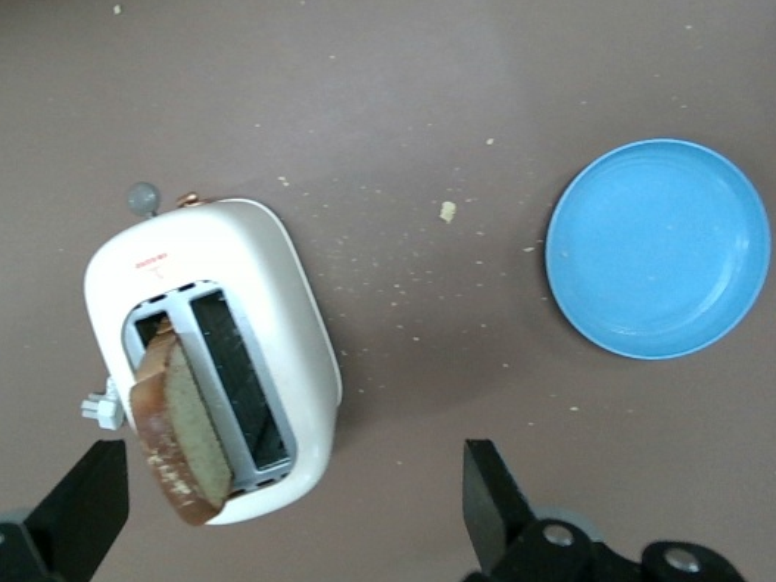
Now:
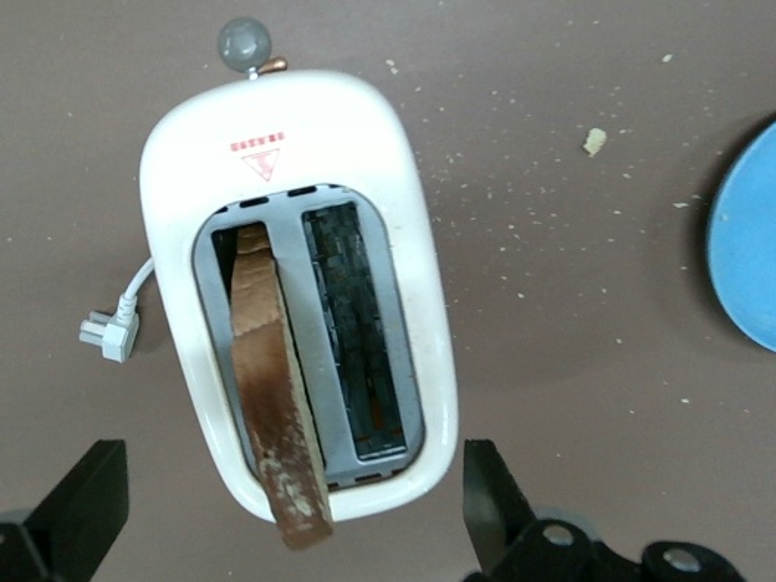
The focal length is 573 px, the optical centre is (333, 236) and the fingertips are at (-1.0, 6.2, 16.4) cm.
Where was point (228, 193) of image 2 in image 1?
[139, 295]
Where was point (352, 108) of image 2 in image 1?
[209, 230]
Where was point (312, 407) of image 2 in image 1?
[218, 434]
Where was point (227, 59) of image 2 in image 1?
[133, 209]
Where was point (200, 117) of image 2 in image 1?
[116, 249]
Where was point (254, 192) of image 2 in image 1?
[154, 292]
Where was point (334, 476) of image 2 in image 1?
[241, 484]
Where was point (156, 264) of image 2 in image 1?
[102, 349]
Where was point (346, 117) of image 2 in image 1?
[205, 236]
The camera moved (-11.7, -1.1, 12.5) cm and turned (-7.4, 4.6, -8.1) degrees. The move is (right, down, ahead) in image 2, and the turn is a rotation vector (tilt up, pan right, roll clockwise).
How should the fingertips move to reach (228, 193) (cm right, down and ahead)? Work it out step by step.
Match in image 1: (139, 295)
Lens distortion: small
With the camera's turn undone = (139, 295) rotated by (7.4, -4.6, 8.1) degrees = (85, 190)
Disparity in x = 85 - 228 = -143 px
Pixels from centre = 85 - 333 = -248 px
Depth = (focal length * move right - pixels from centre * move ahead) / disparity = (573 * (-11.7) - (-248) * 12.5) / (-143) = (-6704.1 - (-3100)) / (-143) = -3604.1 / (-143) = 25.2 cm
Right of the camera = (x - centre x) * depth / focal length = (228 - 333) * 25.2 / 573 = -4.6 cm
Down from the camera = (y - centre y) * depth / focal length = (193 - 236) * 25.2 / 573 = -1.9 cm
Offset = (right, down, depth) - fingertips = (-4.6, -1.9, 25.2) - (-1.0, 6.2, 16.4) = (-3.6, -8.1, 8.8) cm
Between the fingers? no
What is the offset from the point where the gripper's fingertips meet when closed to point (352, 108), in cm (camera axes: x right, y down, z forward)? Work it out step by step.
Match in image 1: (209, 230)
Lens distortion: small
With the camera's turn undone = (209, 230) rotated by (7.4, -4.6, 8.1) degrees = (166, 133)
Disparity in x = 166 - 352 = -186 px
Pixels from centre = 166 - 333 = -167 px
Depth = (focal length * move right - pixels from centre * move ahead) / disparity = (573 * (-11.7) - (-167) * 12.5) / (-186) = (-6704.1 - (-2087.5)) / (-186) = -4616.6 / (-186) = 24.8 cm
Right of the camera = (x - centre x) * depth / focal length = (352 - 333) * 24.8 / 573 = 0.8 cm
Down from the camera = (y - centre y) * depth / focal length = (108 - 236) * 24.8 / 573 = -5.5 cm
Offset = (right, down, depth) - fingertips = (0.8, -5.5, 24.8) - (-1.0, 6.2, 16.4) = (1.8, -11.7, 8.4) cm
Between the fingers? no
